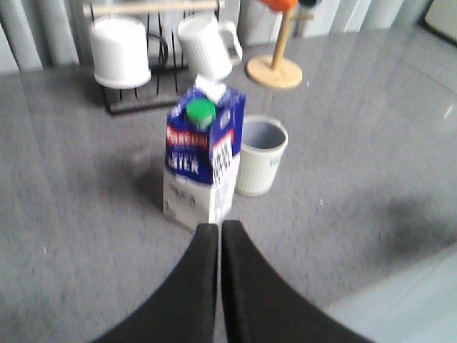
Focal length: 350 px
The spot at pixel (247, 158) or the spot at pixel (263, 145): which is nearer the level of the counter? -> The spot at pixel (263, 145)
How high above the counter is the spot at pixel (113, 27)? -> 6.0 inches
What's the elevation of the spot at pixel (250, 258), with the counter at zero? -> 12.9 inches
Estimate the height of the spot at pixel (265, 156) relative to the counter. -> 3.1 inches
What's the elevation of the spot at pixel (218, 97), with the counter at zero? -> 7.4 inches
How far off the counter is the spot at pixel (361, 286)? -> 0.0 inches
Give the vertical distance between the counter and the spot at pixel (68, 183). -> 0.0 inches
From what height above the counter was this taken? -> 16.1 inches
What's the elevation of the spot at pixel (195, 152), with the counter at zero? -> 5.6 inches
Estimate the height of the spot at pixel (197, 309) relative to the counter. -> 13.4 inches
